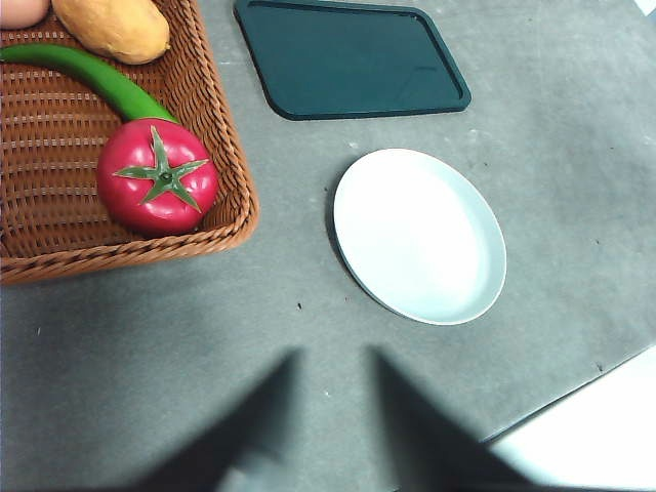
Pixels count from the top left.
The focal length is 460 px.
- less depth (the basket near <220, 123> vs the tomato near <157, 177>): The tomato
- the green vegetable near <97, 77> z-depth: 359 mm
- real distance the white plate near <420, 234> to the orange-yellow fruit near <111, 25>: 318 mm
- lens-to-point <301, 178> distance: 438 mm
